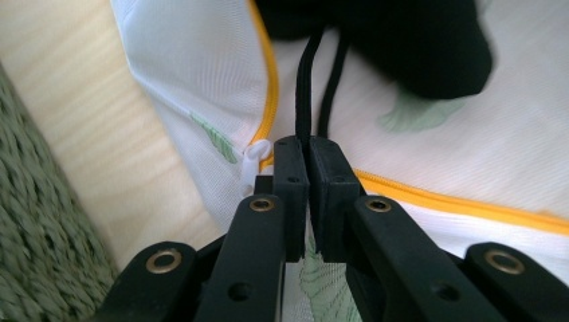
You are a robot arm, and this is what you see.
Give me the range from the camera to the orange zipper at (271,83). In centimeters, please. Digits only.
13.6
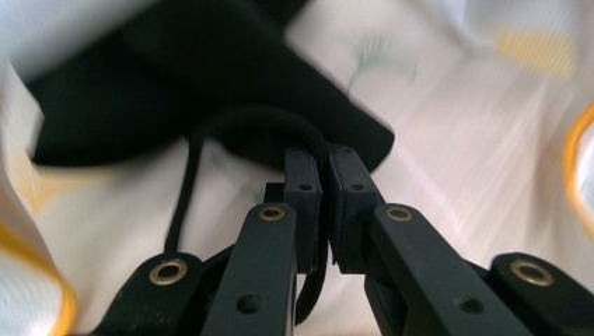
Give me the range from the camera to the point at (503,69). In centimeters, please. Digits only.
18.6
